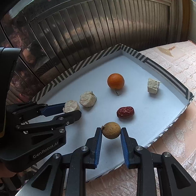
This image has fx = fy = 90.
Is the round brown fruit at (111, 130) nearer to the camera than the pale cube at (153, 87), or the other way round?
round brown fruit
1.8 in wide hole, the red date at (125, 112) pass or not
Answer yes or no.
Yes.
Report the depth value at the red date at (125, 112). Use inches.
5.7
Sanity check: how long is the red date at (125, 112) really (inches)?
1.1
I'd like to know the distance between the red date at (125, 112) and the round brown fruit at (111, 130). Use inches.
1.7
